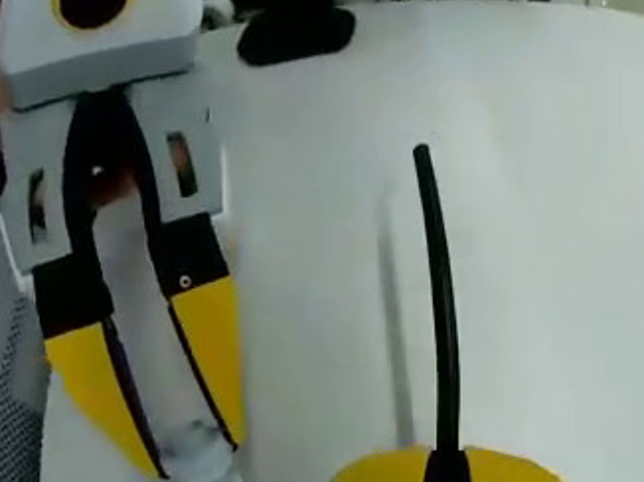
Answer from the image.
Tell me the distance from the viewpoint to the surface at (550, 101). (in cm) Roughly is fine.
I'd estimate 23 centimetres.
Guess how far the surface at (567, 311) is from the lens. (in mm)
Roughly 153 millimetres.
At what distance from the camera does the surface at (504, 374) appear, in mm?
That's 145 millimetres.
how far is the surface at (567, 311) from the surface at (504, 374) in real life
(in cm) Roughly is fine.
Around 4 centimetres, point to point.
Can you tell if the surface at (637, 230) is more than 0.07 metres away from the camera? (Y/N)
Y
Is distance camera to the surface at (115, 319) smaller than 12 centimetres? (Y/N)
N
